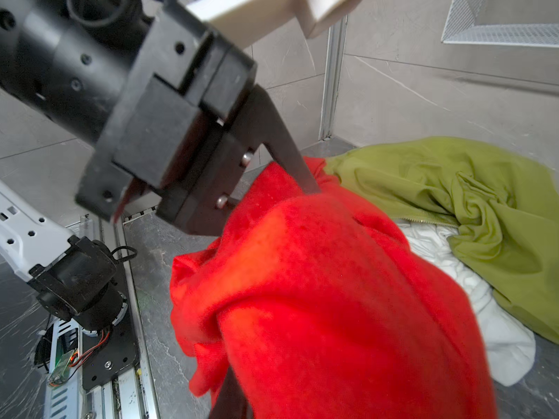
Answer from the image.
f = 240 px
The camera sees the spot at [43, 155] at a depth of 18 inches.
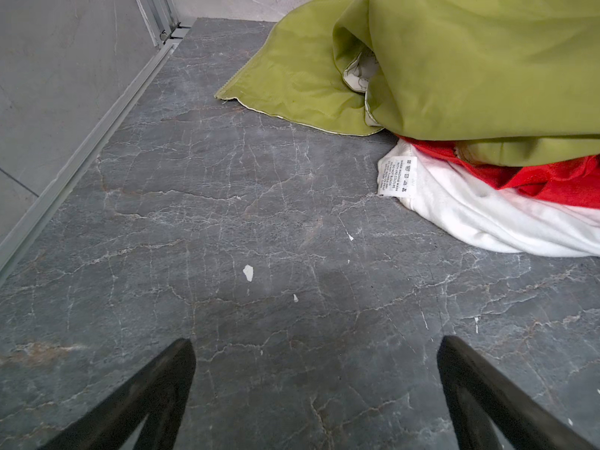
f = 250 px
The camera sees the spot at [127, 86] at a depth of 14 inches.
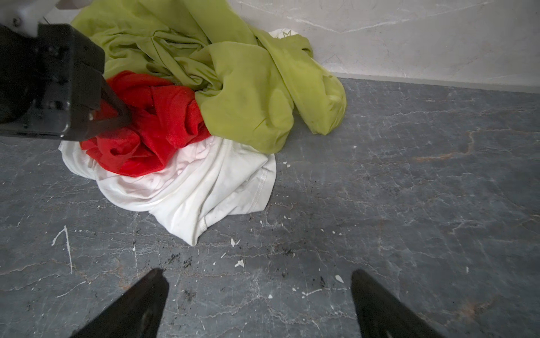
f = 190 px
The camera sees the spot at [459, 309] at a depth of 7 inches.
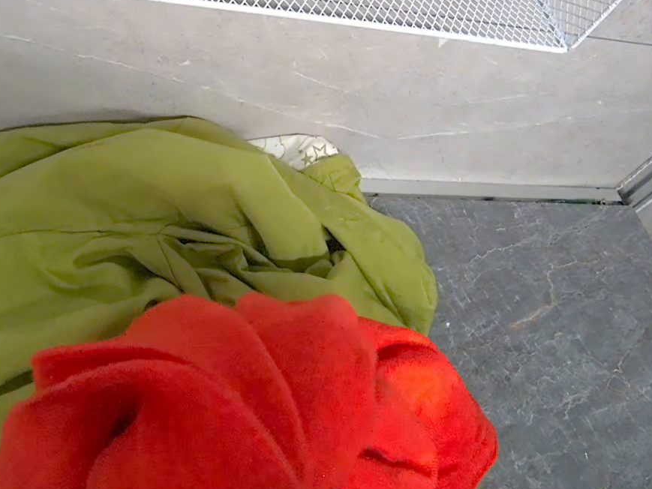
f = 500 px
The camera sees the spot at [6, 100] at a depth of 18 inches.
